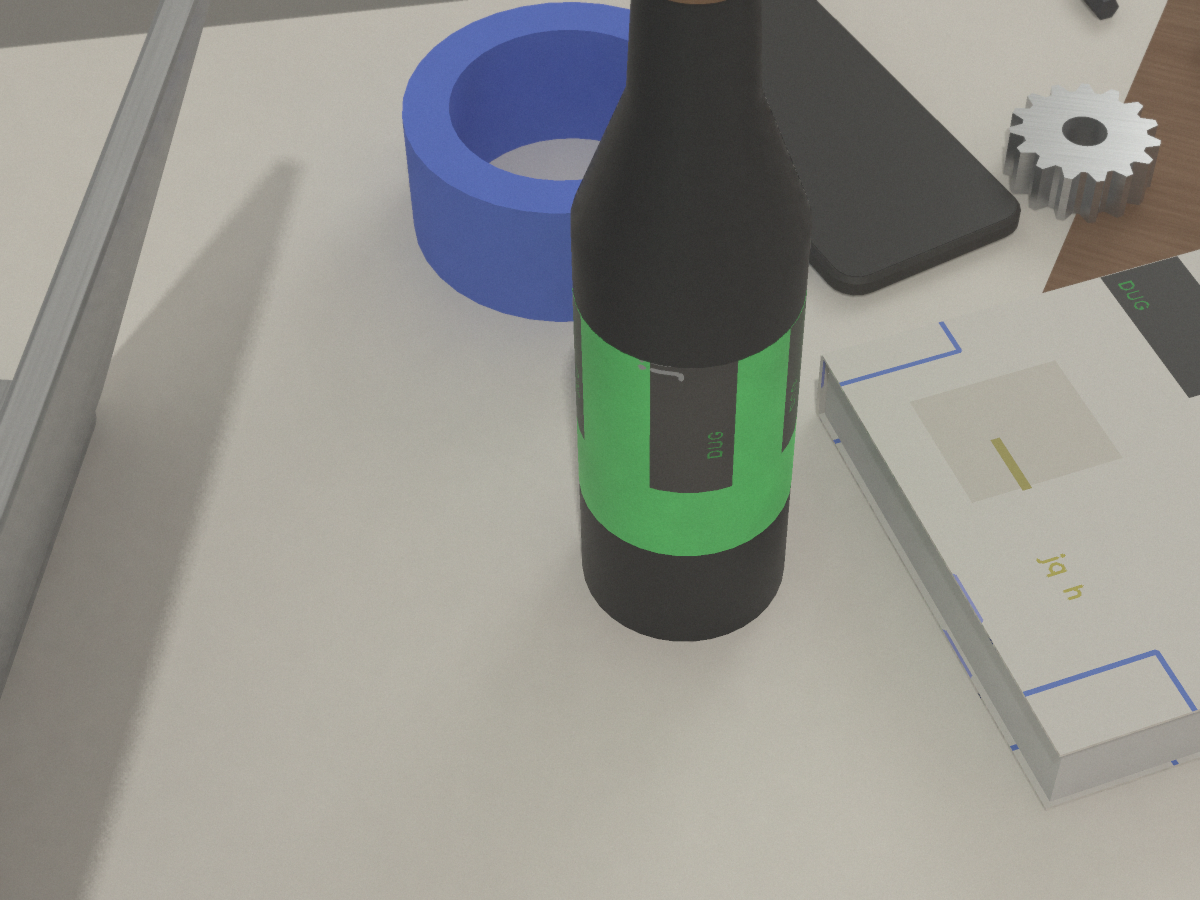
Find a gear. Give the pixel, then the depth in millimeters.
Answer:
(1081,152), 720 millimeters

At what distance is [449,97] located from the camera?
70.0 centimetres

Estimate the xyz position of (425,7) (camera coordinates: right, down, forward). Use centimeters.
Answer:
(-6.6, -16.8, 80.9)

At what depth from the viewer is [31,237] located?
729mm

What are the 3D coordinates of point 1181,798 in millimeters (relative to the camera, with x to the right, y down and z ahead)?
(157, 94, 577)

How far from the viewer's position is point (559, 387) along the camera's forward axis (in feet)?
2.229

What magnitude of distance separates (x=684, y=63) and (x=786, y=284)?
0.070 m

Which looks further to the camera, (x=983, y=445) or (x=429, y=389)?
(x=429, y=389)

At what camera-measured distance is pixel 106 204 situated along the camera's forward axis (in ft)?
1.440

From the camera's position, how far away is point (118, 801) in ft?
1.907

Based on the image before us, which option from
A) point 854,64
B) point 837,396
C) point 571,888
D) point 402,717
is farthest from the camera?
point 854,64

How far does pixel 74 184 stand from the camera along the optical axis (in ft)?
2.448

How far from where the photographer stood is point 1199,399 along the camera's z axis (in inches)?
24.99

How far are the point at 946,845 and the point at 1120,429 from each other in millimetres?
140

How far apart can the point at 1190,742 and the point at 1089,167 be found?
0.727ft

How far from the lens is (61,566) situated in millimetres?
635

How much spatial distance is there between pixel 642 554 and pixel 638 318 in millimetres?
92

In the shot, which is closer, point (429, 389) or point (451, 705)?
point (451, 705)
